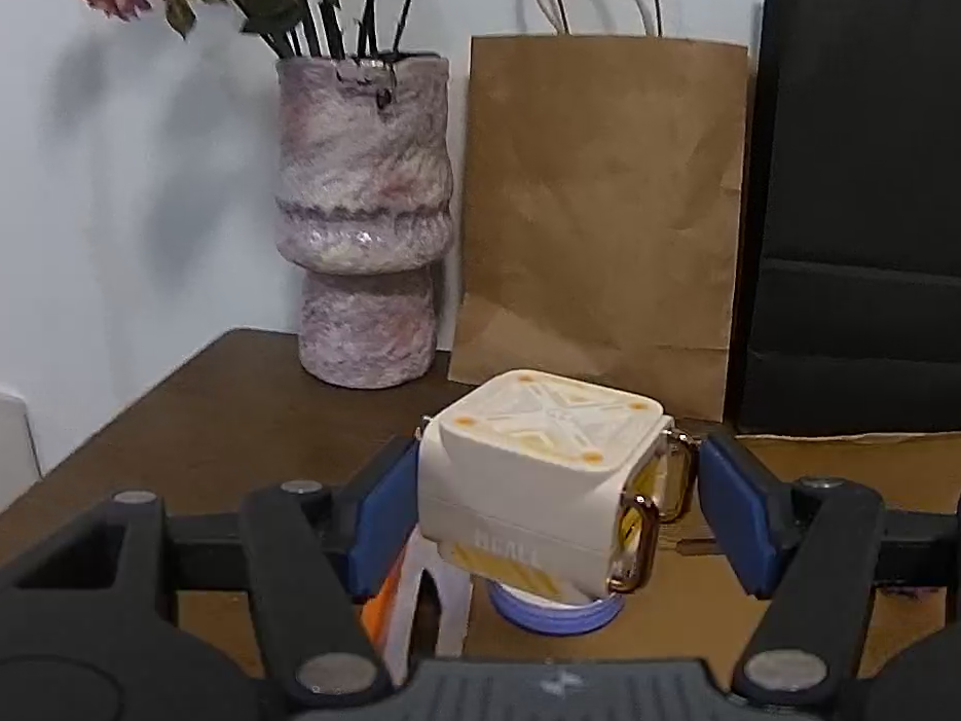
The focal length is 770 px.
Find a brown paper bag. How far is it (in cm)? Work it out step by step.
Position in the image: (605, 147)
Opposite edges: (466, 158), (741, 175)
Size in pixels = √((741 - 466)² + (175 - 158)²) = 276 px
Physical size ≈ 20.1 cm
Depth = focal length · physical size / size in pixels = 770 · 20.1 / 276 = 56.1 cm
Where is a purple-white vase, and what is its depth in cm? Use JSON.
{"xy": [365, 189], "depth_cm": 49.1}
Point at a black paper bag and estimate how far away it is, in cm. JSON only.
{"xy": [925, 151], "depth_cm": 45.7}
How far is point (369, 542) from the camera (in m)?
0.102
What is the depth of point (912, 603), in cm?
33.4
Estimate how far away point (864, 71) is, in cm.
45.2
